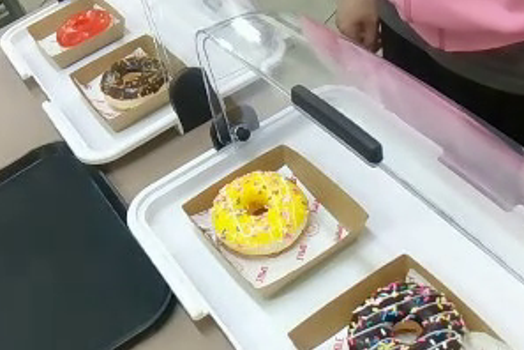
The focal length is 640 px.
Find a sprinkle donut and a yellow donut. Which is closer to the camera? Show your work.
Sprinkle donut: pixel (408, 329), depth ≈ 47.7 cm
Yellow donut: pixel (258, 214), depth ≈ 61.7 cm
Depths: 47.7 < 61.7
Closer: sprinkle donut
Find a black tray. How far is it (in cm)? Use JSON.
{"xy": [36, 285], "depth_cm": 65.8}
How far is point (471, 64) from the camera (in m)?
0.677
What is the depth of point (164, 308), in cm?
59.3
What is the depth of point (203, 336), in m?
0.570
